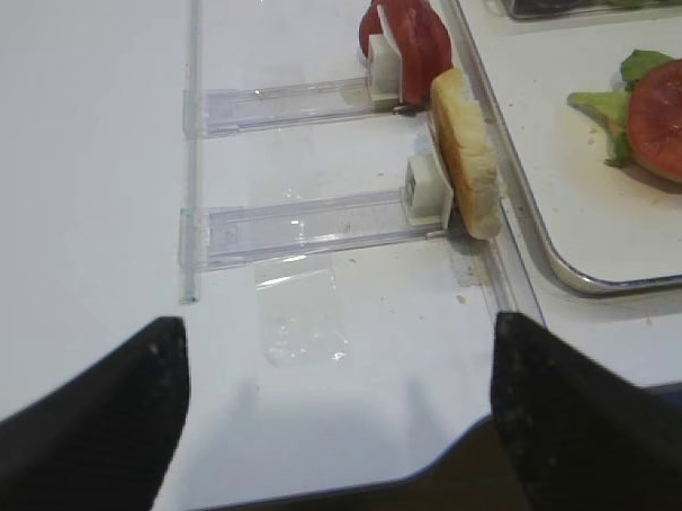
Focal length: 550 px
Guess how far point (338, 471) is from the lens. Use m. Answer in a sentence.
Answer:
The range from the camera to point (338, 471) is 0.26 metres.
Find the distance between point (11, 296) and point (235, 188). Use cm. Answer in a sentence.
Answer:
A straight line from point (11, 296) to point (235, 188) would be 14 centimetres long.
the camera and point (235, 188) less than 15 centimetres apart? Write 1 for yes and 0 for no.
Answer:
0
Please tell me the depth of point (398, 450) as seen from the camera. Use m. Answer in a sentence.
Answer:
Point (398, 450) has a depth from the camera of 0.26 metres.
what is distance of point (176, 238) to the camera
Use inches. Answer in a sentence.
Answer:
The camera sees point (176, 238) at a depth of 13 inches.
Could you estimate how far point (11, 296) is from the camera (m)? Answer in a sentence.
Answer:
Point (11, 296) sits 0.31 metres from the camera.
